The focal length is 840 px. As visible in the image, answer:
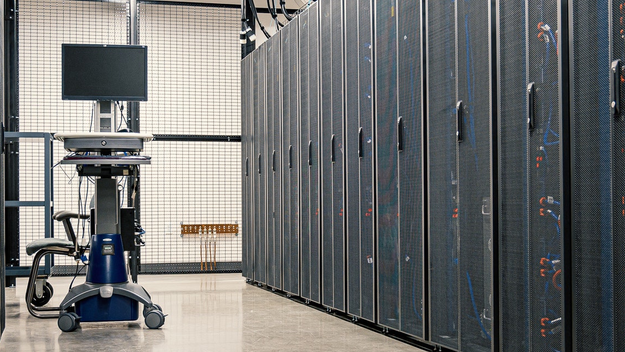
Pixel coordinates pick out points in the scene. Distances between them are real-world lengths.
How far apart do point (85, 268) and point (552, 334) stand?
7552 millimetres

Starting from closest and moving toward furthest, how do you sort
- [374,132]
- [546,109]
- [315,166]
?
[546,109] < [374,132] < [315,166]

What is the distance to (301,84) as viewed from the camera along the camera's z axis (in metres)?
7.33

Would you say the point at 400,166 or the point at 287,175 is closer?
the point at 400,166

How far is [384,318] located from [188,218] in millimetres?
5349

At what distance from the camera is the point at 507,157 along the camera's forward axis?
3.88m

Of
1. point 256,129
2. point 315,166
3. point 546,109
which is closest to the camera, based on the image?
point 546,109

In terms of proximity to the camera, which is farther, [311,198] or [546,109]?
[311,198]

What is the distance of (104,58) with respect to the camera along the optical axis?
735 cm

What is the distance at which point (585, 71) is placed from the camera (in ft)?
10.7

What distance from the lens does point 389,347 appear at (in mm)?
5004

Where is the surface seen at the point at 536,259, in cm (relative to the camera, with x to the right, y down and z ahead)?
(98, 36, 363)

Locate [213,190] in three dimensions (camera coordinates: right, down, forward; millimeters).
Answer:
(-1211, 172, 10550)

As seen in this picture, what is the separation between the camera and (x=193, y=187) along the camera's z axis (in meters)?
10.5

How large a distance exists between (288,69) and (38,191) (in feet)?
12.5

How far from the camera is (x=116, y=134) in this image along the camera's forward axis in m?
6.30

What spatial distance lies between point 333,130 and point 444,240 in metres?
2.10

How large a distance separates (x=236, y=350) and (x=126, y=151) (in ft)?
7.11

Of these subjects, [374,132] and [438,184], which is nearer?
[438,184]

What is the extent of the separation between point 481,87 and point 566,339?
4.37ft

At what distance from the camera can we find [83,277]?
972cm

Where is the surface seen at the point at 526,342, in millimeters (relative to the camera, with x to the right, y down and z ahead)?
(946, 736, 3713)

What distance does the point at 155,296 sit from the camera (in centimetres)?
837
